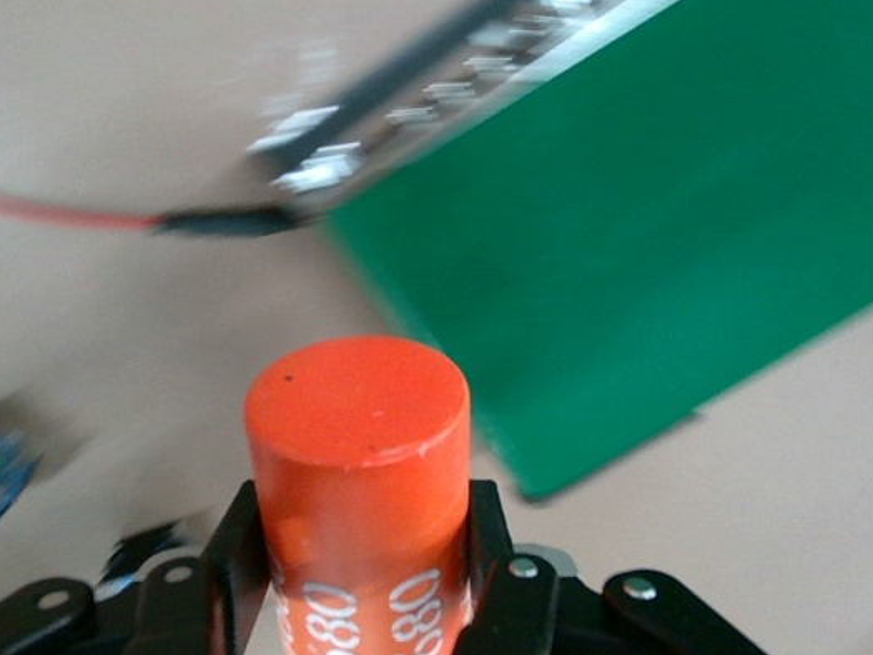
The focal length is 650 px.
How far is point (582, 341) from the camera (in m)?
0.23
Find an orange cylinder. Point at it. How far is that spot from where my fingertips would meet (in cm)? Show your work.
Where the fingertips would meet: pixel (370, 513), depth ≈ 16.4 cm
Orange cylinder: pixel (356, 419), depth ≈ 12.2 cm
Ahead = object depth - fingertip depth = 12.2 - 16.4 = -4.2 cm
Right of the fingertips ≈ 0.0 cm
Down from the fingertips ≈ -3.4 cm
Total distance = sqrt(ahead^2 + right^2 + down^2) = sqrt((-4.2)^2 + 0.0^2 + (-3.4)^2) = 5.4 cm
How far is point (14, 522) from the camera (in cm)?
31.4
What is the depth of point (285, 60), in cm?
24.8
